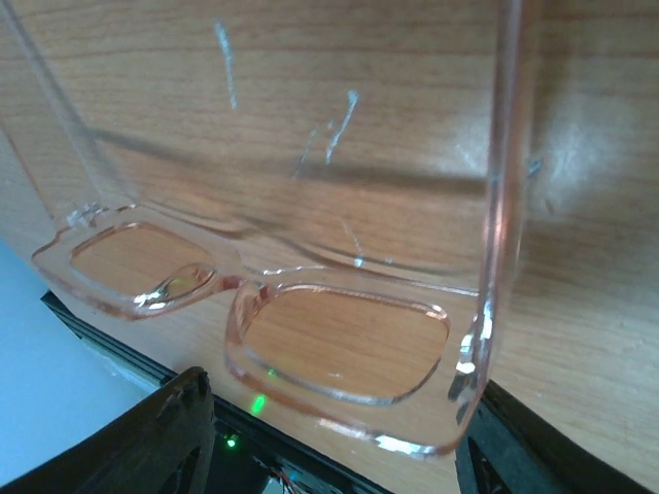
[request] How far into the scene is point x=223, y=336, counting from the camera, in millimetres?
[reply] Approximately 218 millimetres.
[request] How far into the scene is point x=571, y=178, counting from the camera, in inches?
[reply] The camera is 2.7 inches from point x=571, y=178.
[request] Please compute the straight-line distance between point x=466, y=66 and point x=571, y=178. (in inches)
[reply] It comes to 1.0 inches.
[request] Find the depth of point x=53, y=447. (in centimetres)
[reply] Maybe 52.7 centimetres.
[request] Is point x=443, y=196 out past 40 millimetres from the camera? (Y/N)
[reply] Y
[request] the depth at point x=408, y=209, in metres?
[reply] Roughly 0.092 metres.
